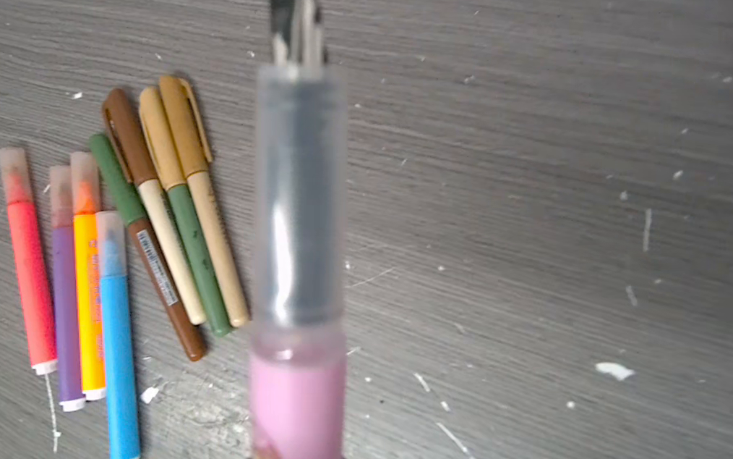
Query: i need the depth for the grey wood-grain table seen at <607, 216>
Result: 0.228 metres
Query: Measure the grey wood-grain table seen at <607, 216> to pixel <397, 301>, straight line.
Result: 0.098 metres
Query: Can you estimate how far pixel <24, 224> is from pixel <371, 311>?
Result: 0.216 metres
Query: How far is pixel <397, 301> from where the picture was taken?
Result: 0.241 metres
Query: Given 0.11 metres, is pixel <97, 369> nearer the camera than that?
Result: no
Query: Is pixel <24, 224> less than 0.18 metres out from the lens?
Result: no
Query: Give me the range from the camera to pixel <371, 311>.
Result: 0.243 metres
